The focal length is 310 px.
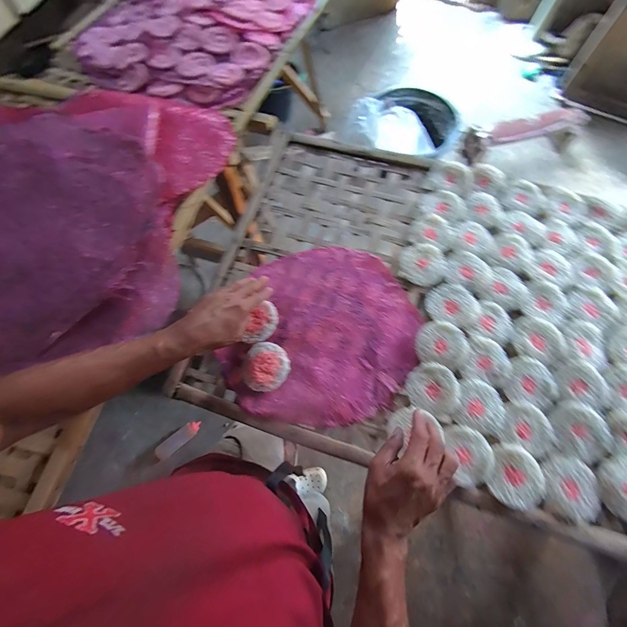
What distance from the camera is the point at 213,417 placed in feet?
4.17

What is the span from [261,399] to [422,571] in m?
1.08

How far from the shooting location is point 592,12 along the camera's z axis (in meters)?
1.79

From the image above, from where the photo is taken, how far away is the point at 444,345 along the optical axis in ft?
1.66

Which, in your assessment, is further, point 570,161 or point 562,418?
point 570,161

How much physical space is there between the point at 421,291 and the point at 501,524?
1132 millimetres

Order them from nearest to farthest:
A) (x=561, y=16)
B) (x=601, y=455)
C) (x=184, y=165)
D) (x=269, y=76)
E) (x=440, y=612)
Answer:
(x=601, y=455), (x=184, y=165), (x=269, y=76), (x=440, y=612), (x=561, y=16)

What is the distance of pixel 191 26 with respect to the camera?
2.414 ft

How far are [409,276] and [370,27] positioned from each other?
7.782 ft

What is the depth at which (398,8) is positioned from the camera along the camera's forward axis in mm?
2065

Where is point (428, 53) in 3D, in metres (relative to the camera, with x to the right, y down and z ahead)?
(0.744, -1.685, 2.024)

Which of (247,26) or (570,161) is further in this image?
(570,161)

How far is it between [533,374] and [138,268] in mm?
622

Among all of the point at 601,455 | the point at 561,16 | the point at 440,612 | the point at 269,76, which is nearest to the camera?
the point at 601,455

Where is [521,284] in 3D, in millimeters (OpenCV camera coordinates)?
(358, -50, 539)

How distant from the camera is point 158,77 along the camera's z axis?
72.8cm

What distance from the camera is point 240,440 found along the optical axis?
0.64 metres

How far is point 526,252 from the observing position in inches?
21.98

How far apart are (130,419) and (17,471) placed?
1.03 m

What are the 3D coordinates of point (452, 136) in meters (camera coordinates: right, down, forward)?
(0.715, -0.910, 1.612)

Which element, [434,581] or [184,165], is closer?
[184,165]

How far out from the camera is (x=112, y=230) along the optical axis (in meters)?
0.49

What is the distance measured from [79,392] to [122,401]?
114.7cm
